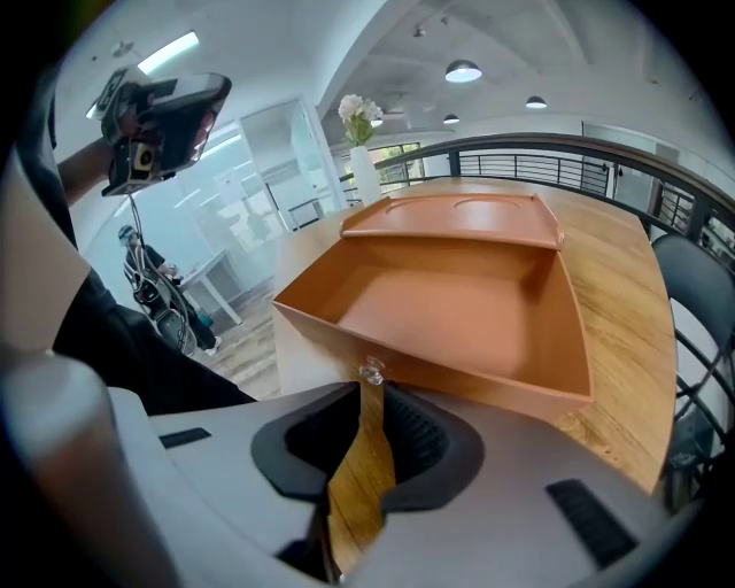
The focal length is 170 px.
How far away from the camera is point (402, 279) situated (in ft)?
0.646

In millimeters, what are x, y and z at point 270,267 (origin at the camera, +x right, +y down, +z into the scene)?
(-1650, -459, 2614)

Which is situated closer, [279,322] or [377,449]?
[377,449]

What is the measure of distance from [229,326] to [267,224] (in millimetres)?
1594

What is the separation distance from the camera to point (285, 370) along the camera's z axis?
0.603 feet

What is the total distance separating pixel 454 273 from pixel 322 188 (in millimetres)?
3622

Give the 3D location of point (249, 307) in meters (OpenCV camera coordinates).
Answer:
(-1.657, 0.171, 2.100)

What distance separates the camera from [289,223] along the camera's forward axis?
3823 mm

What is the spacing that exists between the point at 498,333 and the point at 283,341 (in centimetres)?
25.4

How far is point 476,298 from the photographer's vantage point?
15.4cm

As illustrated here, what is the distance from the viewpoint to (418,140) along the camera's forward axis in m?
4.564

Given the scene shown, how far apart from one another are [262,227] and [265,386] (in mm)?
2291

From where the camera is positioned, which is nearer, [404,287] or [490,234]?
[490,234]

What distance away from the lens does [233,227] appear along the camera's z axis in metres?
2.100

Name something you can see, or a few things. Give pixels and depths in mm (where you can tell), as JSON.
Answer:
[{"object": "drawer", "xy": [459, 309], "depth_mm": 152}, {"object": "small clear knob", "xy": [371, 371]}]

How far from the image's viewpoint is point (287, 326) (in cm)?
24.0

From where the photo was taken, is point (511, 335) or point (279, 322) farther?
point (279, 322)

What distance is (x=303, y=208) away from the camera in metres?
4.136
